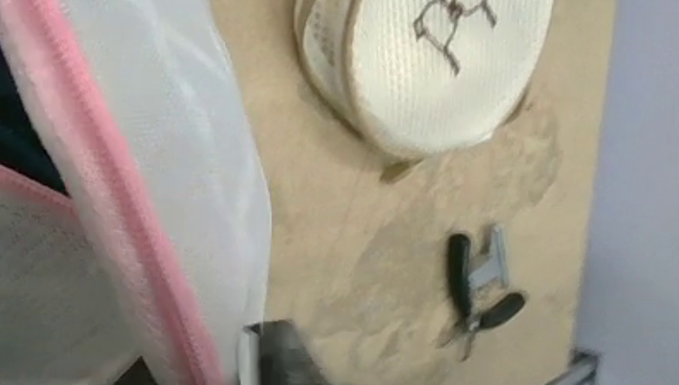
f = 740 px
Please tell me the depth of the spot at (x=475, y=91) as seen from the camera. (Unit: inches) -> ~15.8 in
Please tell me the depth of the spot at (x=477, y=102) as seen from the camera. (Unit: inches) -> ~15.9 in
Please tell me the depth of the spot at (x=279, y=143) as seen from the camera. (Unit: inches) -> ~13.7 in
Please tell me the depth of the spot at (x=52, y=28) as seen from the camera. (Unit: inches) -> ~3.8 in
